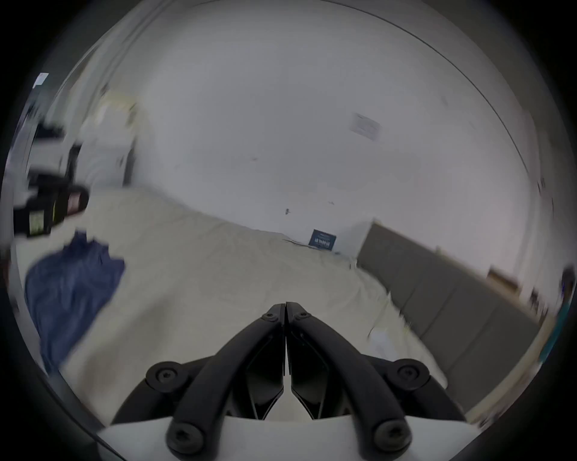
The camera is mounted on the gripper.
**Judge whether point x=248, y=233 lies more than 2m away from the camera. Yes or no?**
No.

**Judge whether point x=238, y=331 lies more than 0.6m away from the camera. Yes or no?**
No.

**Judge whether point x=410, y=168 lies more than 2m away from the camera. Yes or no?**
No.

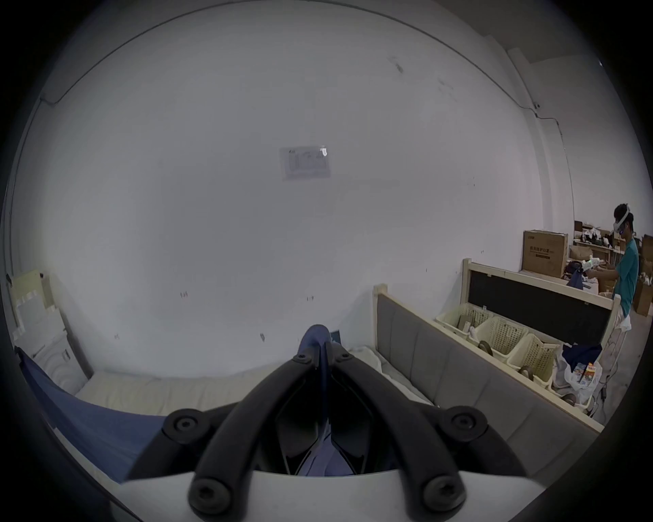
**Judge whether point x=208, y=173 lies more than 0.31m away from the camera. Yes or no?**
Yes.

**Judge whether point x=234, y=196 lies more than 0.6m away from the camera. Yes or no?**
Yes.

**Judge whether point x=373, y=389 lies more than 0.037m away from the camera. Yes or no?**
Yes.

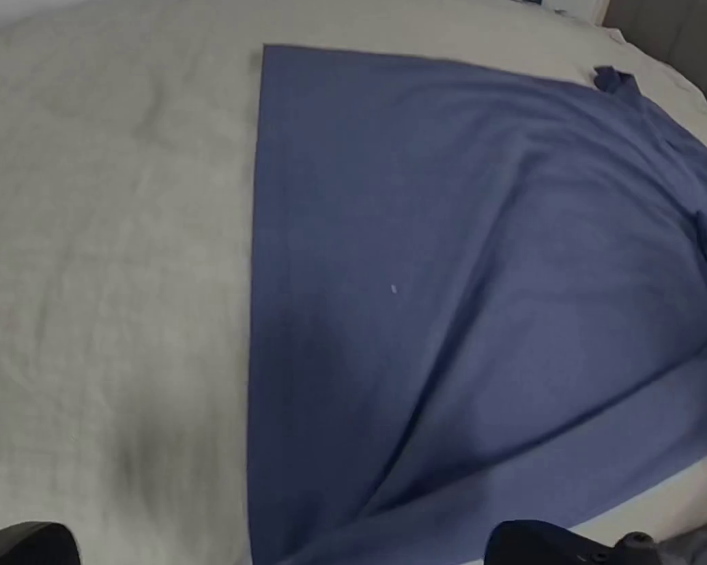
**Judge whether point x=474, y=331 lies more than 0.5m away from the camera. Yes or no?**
No.

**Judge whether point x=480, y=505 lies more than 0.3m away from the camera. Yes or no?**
No.

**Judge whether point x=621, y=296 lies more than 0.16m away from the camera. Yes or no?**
Yes.

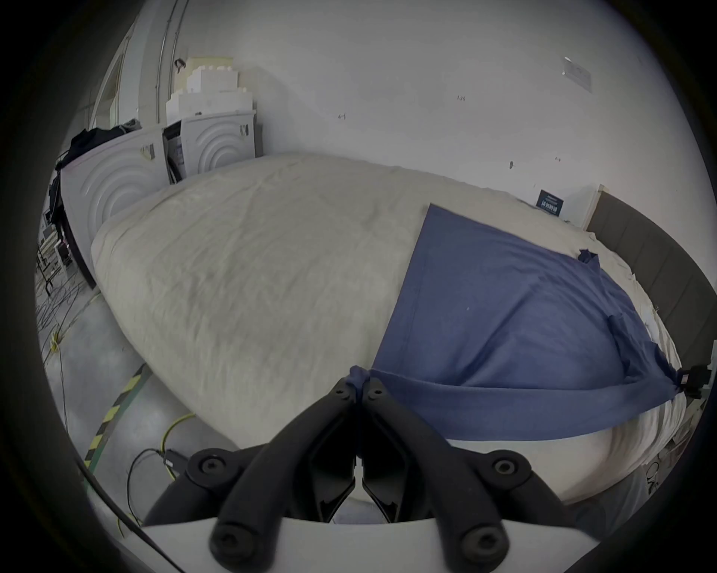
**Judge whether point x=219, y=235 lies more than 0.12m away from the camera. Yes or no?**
Yes.

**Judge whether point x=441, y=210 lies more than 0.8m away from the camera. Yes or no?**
No.

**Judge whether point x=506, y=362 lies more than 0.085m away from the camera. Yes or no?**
Yes.

